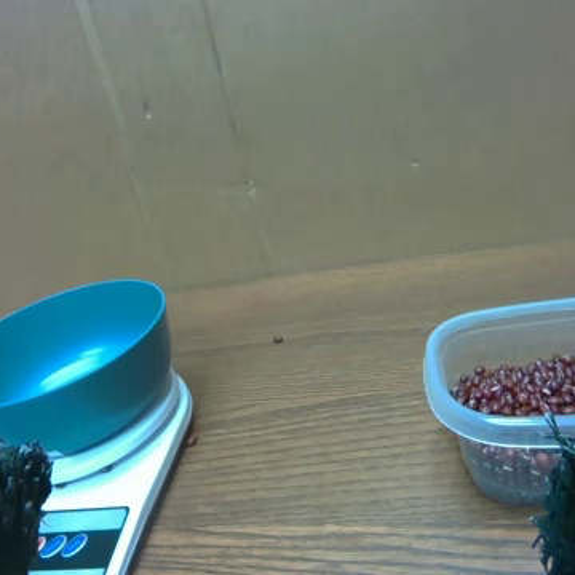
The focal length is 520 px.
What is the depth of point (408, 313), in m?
0.51
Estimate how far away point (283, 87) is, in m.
0.56
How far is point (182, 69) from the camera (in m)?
0.57
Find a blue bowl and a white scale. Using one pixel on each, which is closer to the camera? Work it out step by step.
Blue bowl: pixel (56, 342), depth ≈ 44.9 cm
White scale: pixel (109, 479), depth ≈ 34.6 cm
Comparison: 34.6 < 44.9
Answer: white scale
